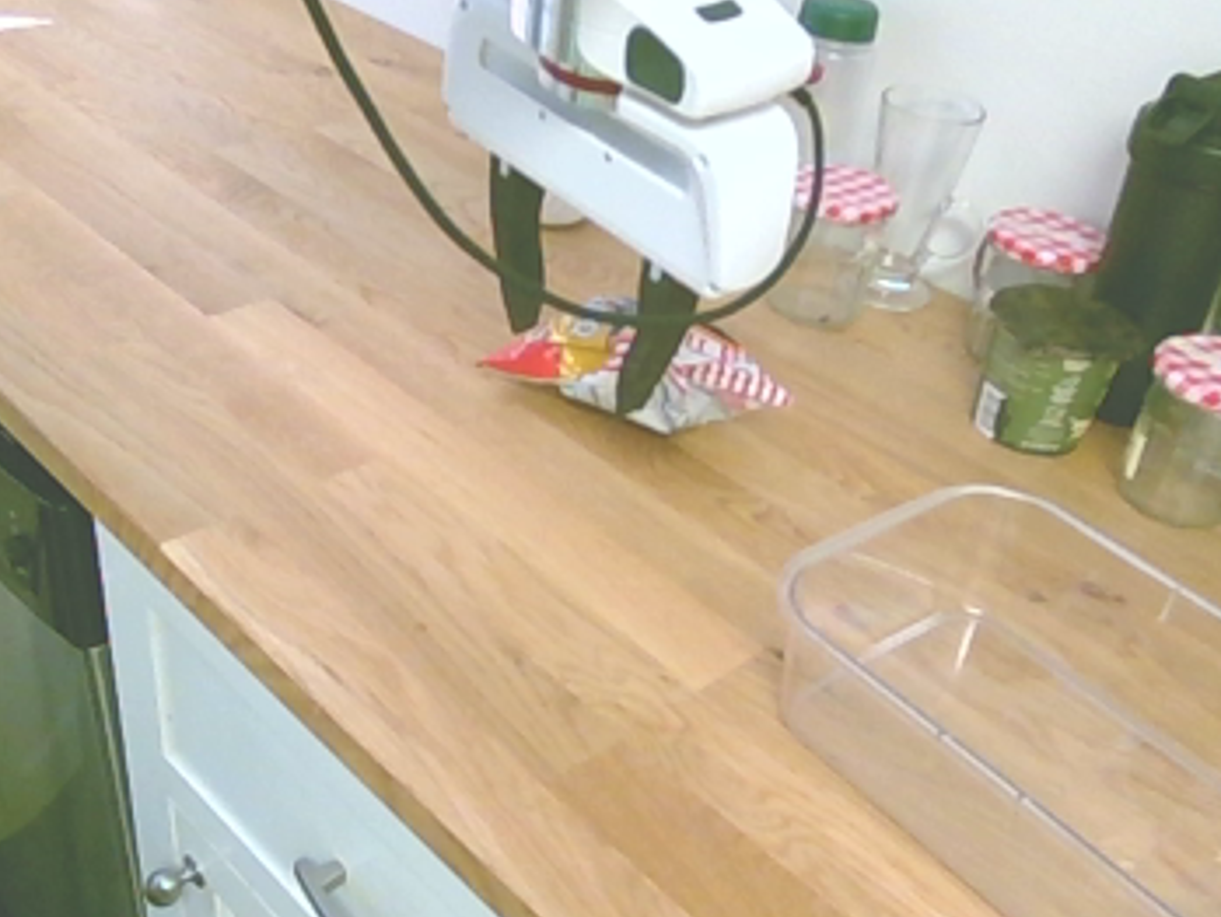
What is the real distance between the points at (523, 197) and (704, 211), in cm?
13.8
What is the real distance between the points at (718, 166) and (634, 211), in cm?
6.4
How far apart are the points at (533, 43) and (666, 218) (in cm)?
8.9
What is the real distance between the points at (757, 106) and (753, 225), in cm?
4.7
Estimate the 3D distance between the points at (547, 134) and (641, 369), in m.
0.12
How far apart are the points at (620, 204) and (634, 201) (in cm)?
1.0
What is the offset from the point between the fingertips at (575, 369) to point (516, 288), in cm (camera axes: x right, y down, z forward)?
-3.0, -4.1, -0.4
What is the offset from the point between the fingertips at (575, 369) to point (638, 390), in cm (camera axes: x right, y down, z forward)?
3.0, 1.6, -4.3
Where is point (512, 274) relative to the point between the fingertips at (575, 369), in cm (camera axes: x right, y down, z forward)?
-3.2, -4.7, -0.7
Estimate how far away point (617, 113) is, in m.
0.58
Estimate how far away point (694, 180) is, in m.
0.55
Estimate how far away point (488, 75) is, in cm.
63.2
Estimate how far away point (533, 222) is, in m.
0.67
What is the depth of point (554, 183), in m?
0.62
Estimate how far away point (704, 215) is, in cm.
55.1
